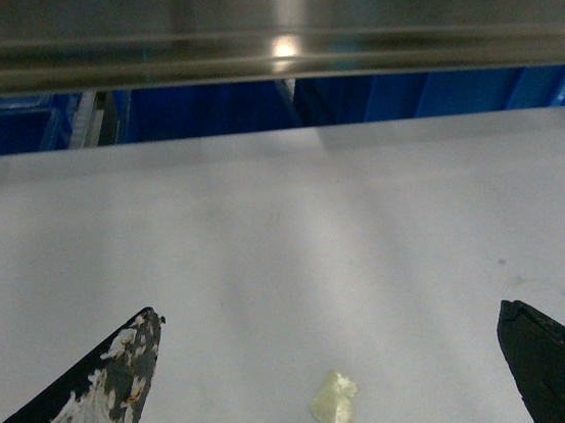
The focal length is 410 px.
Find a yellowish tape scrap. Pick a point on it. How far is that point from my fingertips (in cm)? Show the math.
Where the fingertips would meet: pixel (333, 319), depth ≈ 10.0 cm
Yellowish tape scrap: pixel (334, 403), depth ≈ 24.1 cm
Forward = object depth − fingertip depth = 24.1 − 10.0 = 14.1 cm
Right of the fingertips ≈ 1.3 cm
Down from the fingertips ≈ 8.2 cm
Distance = √(forward² + right² + down²) = √(14.1² + 1.3² + 8.2²) = 16.4 cm
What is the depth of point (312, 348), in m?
0.261
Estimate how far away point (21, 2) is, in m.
0.230
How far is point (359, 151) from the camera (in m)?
0.379
